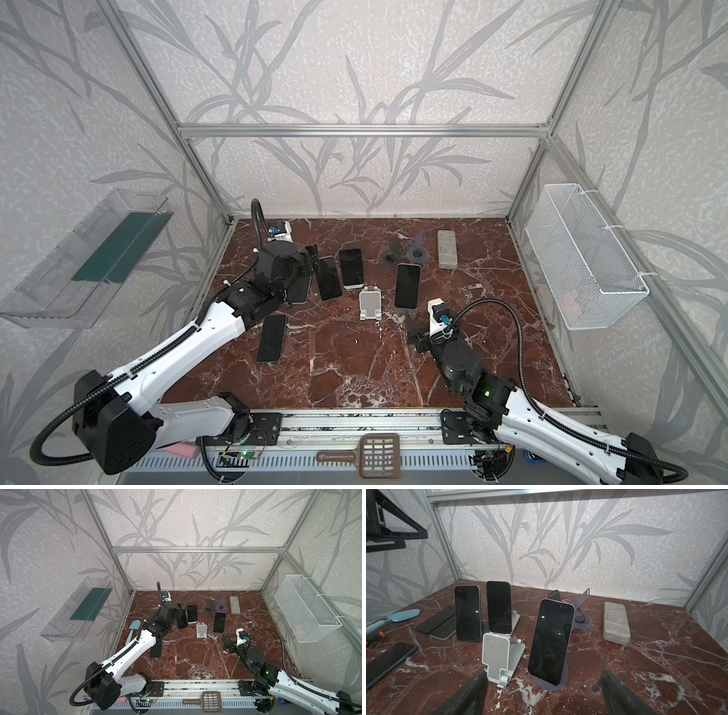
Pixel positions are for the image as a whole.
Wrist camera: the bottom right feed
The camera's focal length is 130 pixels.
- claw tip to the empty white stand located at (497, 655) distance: 207mm
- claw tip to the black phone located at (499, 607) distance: 306mm
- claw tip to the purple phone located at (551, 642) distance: 151mm
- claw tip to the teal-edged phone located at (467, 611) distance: 338mm
